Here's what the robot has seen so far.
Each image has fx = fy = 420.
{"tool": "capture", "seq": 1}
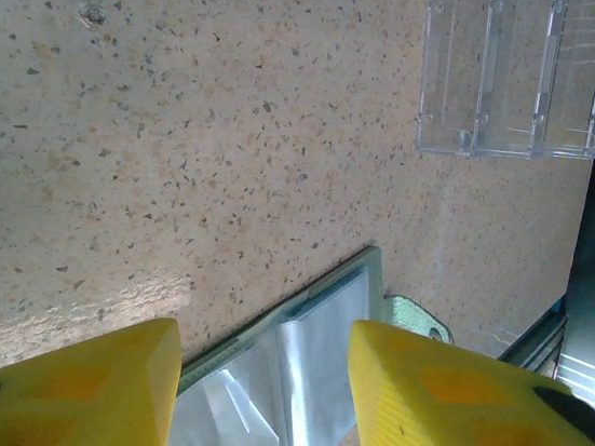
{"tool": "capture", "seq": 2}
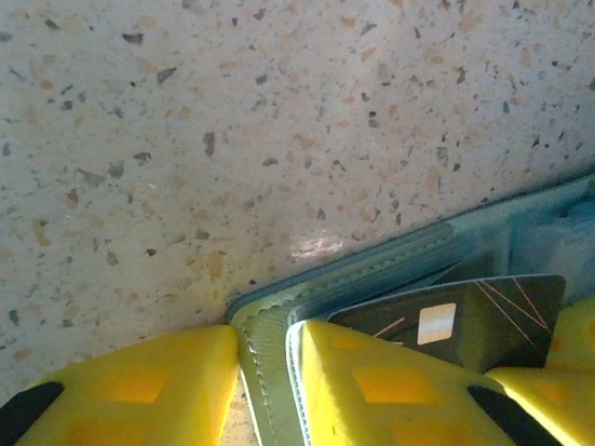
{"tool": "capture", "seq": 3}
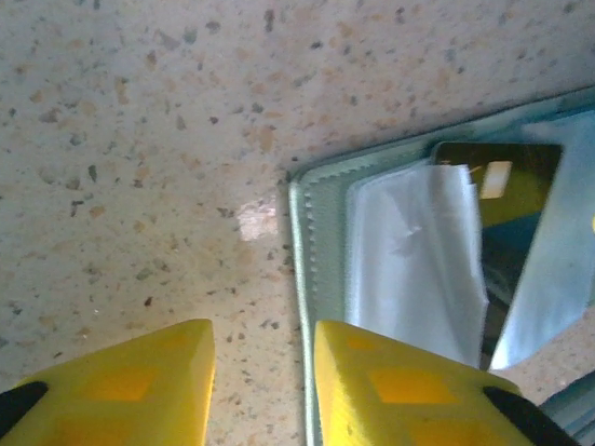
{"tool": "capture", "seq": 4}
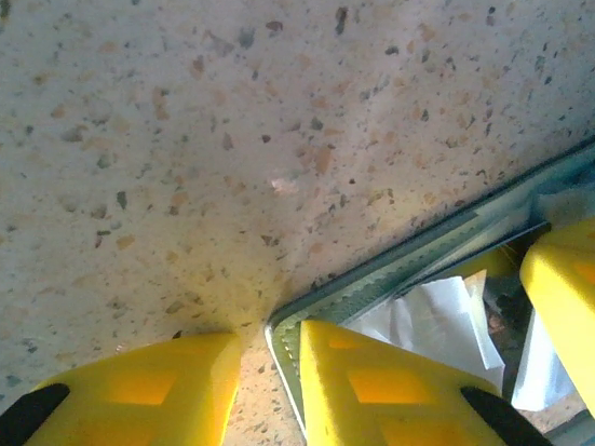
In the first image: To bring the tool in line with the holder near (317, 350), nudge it right.
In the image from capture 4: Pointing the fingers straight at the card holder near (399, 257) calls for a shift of 3.1 centimeters right and 1.4 centimeters up.
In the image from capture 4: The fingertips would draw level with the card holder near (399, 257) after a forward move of 1.3 centimeters.
